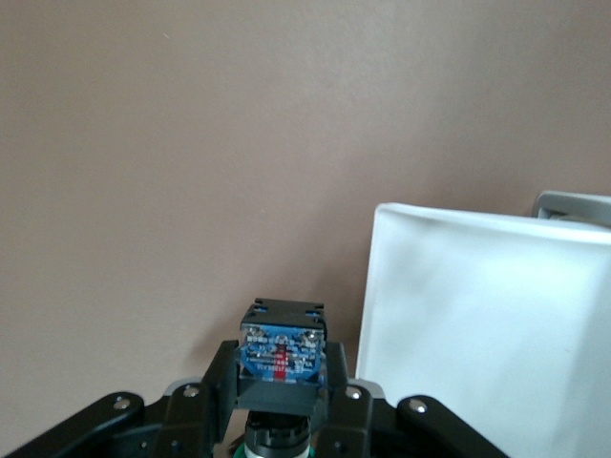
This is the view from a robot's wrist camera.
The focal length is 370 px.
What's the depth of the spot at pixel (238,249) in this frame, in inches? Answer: Somewhere near 13.4 inches.
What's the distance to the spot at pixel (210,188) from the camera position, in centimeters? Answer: I'd estimate 33.3 centimeters.
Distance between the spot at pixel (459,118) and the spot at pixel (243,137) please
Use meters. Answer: Just about 0.179 meters.
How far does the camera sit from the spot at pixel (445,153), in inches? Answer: About 11.8 inches.
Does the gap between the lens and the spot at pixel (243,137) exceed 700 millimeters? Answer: no
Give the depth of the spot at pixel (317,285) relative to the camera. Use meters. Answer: Its depth is about 0.338 meters.
